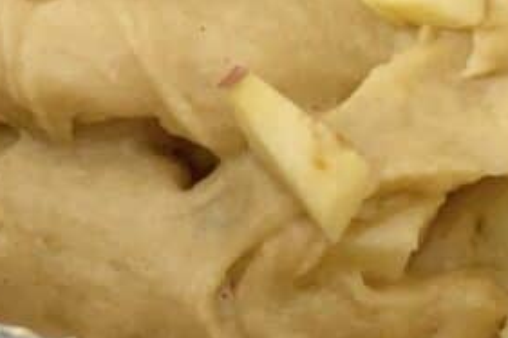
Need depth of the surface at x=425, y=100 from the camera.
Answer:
19.9 in.
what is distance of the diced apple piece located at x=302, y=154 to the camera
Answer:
19.4 in.
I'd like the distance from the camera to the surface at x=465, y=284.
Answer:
19.7 in.
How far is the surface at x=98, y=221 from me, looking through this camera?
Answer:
19.5 in.
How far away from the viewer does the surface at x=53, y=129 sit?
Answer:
20.0 in.
